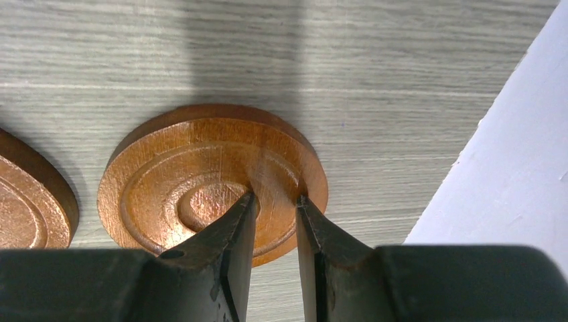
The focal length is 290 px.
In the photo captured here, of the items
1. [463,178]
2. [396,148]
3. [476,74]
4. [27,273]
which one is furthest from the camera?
[463,178]

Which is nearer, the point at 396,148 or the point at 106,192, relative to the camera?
the point at 106,192

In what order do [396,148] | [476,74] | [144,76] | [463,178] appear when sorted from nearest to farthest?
[144,76] → [476,74] → [396,148] → [463,178]

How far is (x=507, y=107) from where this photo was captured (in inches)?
5.69

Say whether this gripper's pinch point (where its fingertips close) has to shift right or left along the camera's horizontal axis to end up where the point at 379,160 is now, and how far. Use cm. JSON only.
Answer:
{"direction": "right", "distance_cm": 5.6}

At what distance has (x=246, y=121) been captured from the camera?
0.116m

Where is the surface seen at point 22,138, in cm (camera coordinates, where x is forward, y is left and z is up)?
(11.2, 10.1, 1.0)

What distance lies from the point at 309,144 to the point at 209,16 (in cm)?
6.8

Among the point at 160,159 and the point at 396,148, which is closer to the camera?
the point at 160,159

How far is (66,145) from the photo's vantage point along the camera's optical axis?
0.118 m

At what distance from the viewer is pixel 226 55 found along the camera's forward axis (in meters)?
0.106

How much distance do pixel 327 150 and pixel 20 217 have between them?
0.143 m

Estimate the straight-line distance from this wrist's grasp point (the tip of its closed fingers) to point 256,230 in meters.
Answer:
0.020

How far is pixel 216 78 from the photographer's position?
0.111 m

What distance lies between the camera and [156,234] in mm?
142

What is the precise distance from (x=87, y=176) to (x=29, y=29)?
0.062 m

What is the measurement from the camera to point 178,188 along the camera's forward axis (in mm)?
129

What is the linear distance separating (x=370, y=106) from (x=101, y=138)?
116 mm

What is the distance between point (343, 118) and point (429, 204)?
4.10 inches

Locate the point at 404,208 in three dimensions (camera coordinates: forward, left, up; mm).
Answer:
(187, -80, -28)

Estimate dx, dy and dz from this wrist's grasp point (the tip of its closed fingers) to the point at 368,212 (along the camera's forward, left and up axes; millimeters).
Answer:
(33, -58, -12)

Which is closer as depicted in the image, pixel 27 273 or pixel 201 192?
pixel 27 273

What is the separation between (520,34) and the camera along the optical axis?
0.393 ft

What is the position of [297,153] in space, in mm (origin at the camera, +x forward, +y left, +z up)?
(130, -8, 5)

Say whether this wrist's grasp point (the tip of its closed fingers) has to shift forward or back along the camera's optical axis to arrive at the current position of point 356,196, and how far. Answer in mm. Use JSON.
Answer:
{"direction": "forward", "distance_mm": 21}

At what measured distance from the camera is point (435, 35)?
11.4 cm
